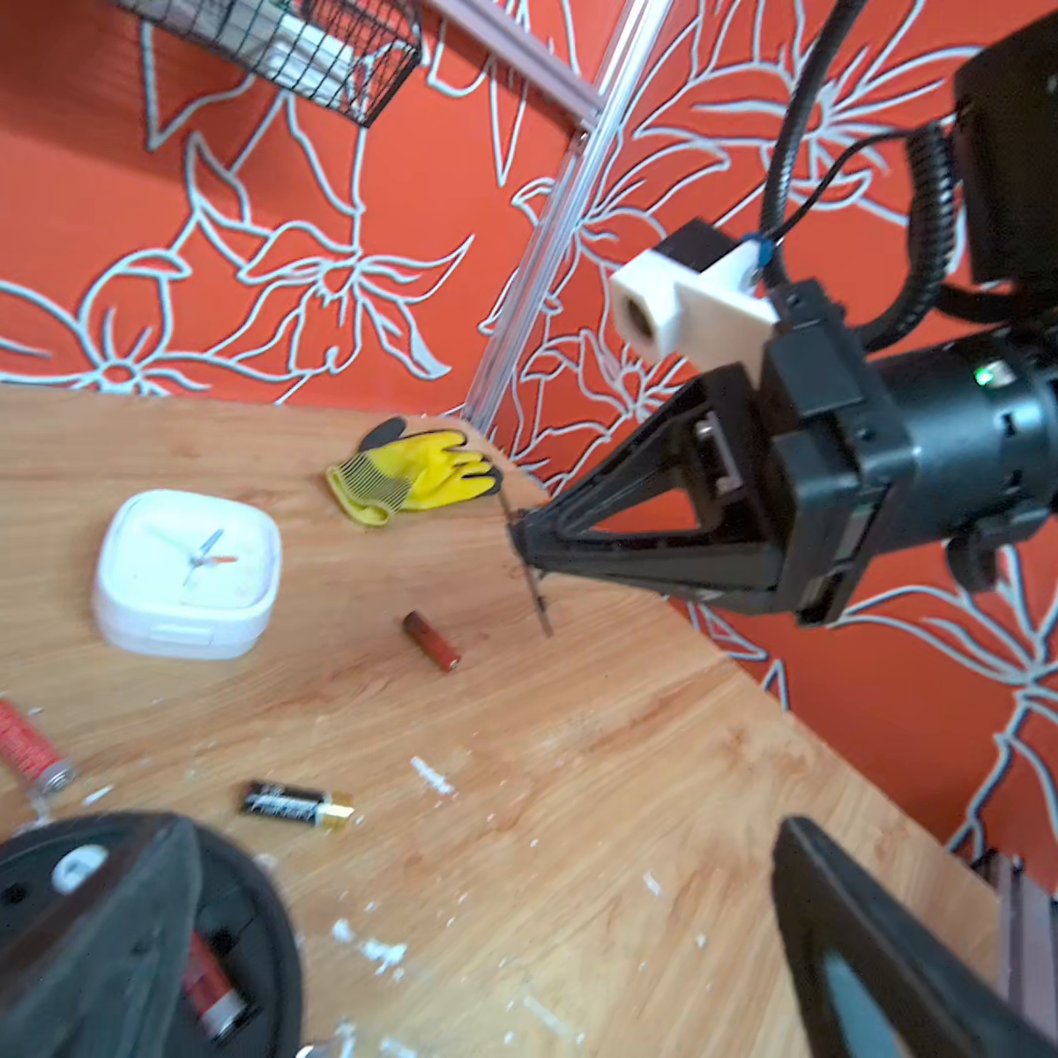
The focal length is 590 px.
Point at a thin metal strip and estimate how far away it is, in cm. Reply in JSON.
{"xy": [516, 314], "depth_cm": 82.9}
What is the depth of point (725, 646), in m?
0.681
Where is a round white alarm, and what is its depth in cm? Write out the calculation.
Pixel: (192, 553)
Endpoints: (174, 656), (201, 495)
Apparent span = √((201 - 174)² + (656 - 495)²) = 163 px
Real span ≈ 9.4 cm
Depth = focal length · real span / apparent span = 590 · 9.4 / 163 = 34.0 cm
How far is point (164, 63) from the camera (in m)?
0.449
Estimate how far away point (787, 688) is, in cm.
63.6
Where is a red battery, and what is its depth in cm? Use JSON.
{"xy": [27, 751], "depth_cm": 24.6}
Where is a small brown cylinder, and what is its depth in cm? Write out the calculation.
Pixel: (415, 626)
Endpoints: (405, 616), (455, 666)
Apparent span = √((455 - 405)² + (666 - 616)²) = 71 px
Real span ≈ 4.9 cm
Depth = focal length · real span / apparent span = 590 · 4.9 / 71 = 40.7 cm
